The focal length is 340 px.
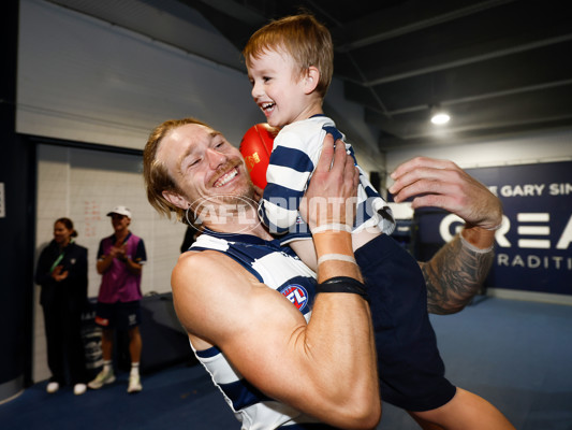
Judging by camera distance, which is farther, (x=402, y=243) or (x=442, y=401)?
(x=402, y=243)

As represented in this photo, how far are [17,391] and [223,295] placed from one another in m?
4.15

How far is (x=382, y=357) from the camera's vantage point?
114cm

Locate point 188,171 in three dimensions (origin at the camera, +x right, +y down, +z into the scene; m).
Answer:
(-0.38, -0.17, 1.34)

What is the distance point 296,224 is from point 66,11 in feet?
15.0

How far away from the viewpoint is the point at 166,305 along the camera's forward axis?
4553mm

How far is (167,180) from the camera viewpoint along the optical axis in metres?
1.38

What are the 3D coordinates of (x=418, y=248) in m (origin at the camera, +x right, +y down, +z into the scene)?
(3.27, 0.84, 8.44)

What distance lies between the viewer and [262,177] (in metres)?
1.44

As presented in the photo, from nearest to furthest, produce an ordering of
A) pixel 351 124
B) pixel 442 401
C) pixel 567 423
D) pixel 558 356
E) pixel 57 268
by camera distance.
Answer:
1. pixel 442 401
2. pixel 567 423
3. pixel 57 268
4. pixel 558 356
5. pixel 351 124

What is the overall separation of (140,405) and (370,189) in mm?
3354

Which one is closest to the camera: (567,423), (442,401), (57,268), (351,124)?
(442,401)

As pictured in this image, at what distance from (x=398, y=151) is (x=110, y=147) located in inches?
287

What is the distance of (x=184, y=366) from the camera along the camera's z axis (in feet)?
14.4

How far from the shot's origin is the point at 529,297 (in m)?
7.49

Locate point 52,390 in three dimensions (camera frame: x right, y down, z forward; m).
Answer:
(-2.50, 1.87, 3.64)

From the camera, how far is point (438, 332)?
5590 millimetres

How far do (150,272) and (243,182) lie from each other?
13.6ft

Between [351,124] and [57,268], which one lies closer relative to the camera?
[57,268]

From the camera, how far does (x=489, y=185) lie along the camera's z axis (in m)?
7.90

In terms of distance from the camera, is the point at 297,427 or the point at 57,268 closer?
the point at 297,427

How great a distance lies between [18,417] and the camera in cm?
317

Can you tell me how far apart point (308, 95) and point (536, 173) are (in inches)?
322
